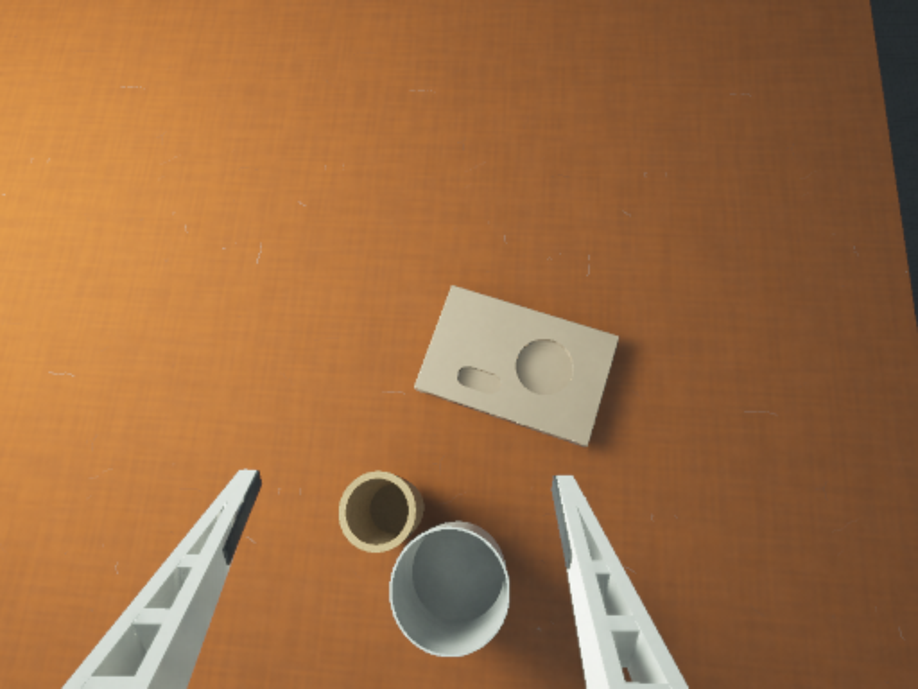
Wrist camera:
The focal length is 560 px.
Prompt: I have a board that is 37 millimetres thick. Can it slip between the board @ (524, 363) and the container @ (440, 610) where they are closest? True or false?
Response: True

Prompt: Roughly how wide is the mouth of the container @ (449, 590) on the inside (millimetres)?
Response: Approximately 62 millimetres

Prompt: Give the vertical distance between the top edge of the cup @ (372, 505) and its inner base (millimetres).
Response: Approximately 55 millimetres

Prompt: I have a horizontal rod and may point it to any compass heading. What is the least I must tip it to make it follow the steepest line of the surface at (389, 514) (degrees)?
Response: Approximately 0 degrees

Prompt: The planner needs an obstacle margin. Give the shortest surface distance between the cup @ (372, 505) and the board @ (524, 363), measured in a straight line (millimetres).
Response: Approximately 60 millimetres

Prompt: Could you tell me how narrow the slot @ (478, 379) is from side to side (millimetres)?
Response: Approximately 15 millimetres

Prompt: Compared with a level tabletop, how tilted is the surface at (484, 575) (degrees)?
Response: Approximately 0 degrees

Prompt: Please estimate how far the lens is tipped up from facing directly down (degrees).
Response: Approximately 15 degrees

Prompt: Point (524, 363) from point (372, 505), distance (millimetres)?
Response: Approximately 143 millimetres

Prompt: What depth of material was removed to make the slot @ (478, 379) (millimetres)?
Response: Approximately 6 millimetres

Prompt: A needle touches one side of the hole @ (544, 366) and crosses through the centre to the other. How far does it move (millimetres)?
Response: Approximately 40 millimetres

